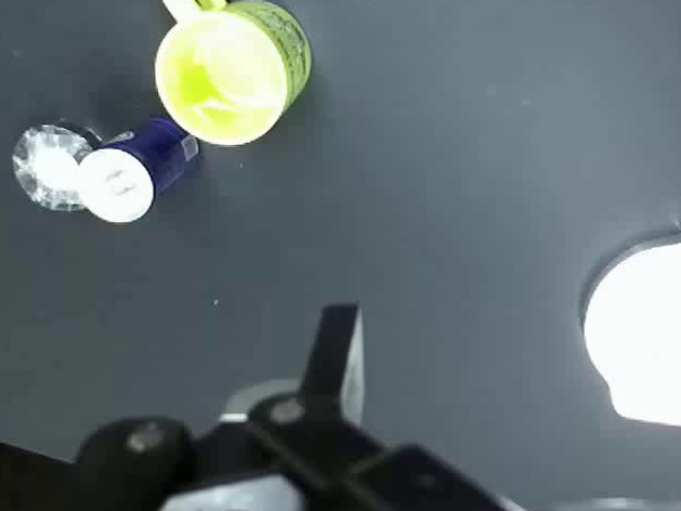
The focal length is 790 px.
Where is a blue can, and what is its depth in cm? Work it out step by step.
Position in the image: (140, 161)
Endpoints: (108, 141), (160, 193)
Span in the image = sqrt((160 - 108)**2 + (193 - 141)**2) = 74 px
Actual span ~ 4.8 cm
Distance from the camera = focal length * actual span / span in the image = 790 * 4.8 / 74 = 51.2 cm
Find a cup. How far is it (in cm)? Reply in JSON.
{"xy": [236, 48], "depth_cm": 57.3}
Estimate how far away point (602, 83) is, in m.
0.599
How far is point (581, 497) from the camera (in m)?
0.748
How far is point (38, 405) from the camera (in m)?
0.739
